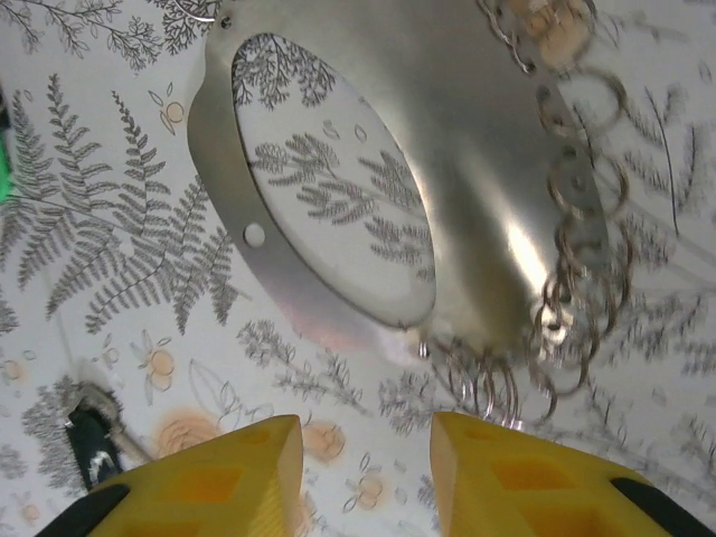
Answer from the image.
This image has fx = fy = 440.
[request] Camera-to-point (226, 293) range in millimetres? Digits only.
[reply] 169
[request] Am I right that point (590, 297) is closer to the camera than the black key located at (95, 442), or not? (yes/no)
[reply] yes
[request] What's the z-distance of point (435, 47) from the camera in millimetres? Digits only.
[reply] 139
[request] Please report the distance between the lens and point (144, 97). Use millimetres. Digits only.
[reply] 165
